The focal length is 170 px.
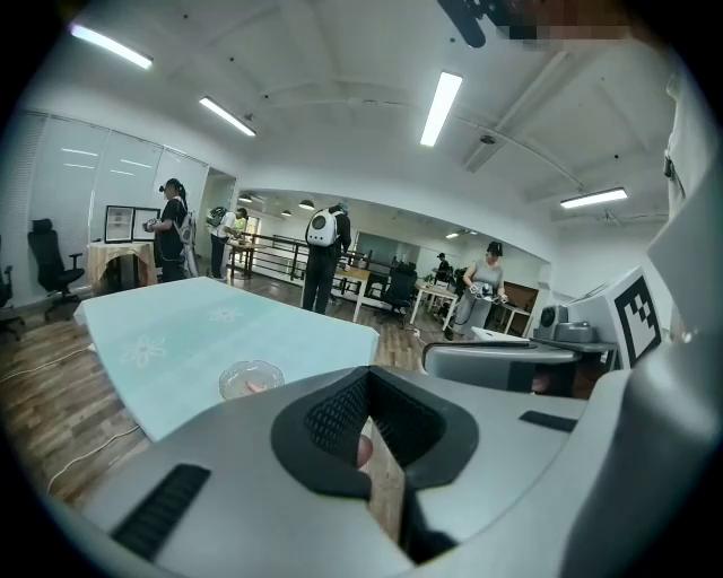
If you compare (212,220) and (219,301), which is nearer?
(219,301)

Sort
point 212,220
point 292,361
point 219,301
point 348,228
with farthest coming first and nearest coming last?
point 212,220
point 348,228
point 219,301
point 292,361

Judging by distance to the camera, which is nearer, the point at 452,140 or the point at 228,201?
the point at 452,140

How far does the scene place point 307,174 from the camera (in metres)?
3.165

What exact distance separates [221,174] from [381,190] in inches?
144.76

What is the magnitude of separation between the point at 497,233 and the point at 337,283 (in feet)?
12.106

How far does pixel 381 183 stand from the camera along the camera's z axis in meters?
3.051

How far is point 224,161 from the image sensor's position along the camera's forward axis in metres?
2.640

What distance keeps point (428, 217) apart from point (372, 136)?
6.701ft

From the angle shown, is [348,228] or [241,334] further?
[348,228]

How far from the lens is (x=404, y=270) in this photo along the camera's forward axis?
3.223 m

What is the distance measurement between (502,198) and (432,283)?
2426 millimetres

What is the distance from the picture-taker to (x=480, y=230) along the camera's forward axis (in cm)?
298.3

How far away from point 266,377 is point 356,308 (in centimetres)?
221.6

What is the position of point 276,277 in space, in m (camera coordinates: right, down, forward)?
(-2.101, -0.240, 3.849)

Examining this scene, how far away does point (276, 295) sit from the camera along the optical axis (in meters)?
2.970

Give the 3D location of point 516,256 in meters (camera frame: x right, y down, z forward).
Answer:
(4.257, -0.843, 3.766)

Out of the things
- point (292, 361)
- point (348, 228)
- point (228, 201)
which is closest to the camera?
point (292, 361)

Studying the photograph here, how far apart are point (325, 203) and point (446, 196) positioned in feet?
11.013

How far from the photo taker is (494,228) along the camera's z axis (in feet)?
9.604

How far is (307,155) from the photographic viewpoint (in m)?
3.055

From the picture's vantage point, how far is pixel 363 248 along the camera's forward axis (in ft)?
16.285

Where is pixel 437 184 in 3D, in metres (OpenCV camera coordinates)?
(1.459, -2.020, 2.907)
